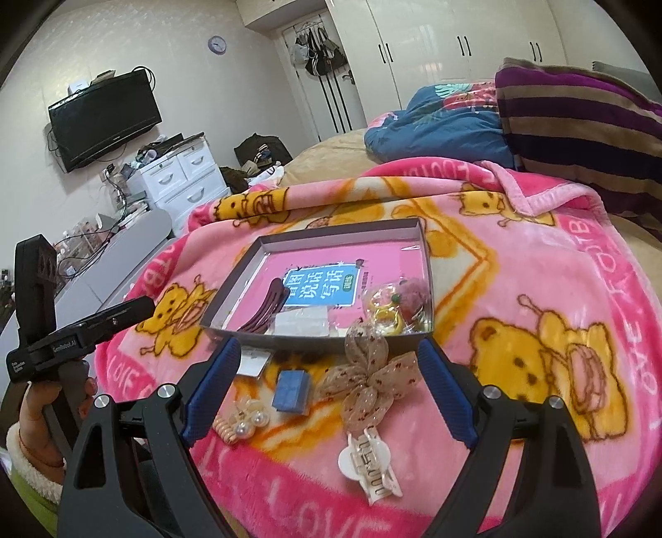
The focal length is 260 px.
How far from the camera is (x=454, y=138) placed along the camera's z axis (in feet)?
1.575

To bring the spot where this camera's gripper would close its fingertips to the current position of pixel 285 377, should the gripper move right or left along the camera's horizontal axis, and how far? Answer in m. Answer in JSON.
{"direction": "left", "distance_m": 0.045}

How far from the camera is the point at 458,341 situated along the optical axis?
245 millimetres

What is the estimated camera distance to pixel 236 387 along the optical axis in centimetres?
27.2

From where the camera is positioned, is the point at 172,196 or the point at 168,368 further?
the point at 172,196

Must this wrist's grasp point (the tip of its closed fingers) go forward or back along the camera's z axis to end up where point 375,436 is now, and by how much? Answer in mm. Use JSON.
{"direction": "forward", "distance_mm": 53}

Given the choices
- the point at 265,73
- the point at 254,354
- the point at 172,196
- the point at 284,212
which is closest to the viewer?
the point at 254,354

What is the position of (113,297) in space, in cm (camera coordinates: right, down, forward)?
(-103.4, 11.5, 88.0)

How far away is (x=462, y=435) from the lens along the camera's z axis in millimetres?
63

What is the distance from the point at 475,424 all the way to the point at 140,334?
1.749ft

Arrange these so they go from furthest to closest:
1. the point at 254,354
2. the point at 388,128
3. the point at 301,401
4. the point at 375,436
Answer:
the point at 388,128, the point at 254,354, the point at 301,401, the point at 375,436

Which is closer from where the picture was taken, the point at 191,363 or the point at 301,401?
the point at 301,401

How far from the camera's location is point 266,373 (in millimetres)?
280

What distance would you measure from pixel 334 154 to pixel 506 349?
1.111 meters

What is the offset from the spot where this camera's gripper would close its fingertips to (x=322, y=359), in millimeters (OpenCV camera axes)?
(-9, 61, 148)

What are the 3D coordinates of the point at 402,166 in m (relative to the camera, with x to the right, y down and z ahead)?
(0.166, -0.246, 0.530)

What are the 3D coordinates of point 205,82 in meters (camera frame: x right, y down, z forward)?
(-1.096, -1.678, 1.566)

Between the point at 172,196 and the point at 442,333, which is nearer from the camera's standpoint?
the point at 442,333

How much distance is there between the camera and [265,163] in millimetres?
2071

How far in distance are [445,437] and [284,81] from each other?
363.5 cm

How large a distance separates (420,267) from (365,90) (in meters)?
2.549

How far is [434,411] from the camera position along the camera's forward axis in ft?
0.637

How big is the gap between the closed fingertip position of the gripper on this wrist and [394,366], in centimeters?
9.7

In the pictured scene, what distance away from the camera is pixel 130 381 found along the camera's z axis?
302 mm

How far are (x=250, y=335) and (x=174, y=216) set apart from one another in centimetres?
133.4

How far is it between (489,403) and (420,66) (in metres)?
2.733

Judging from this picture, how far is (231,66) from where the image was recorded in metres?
1.769
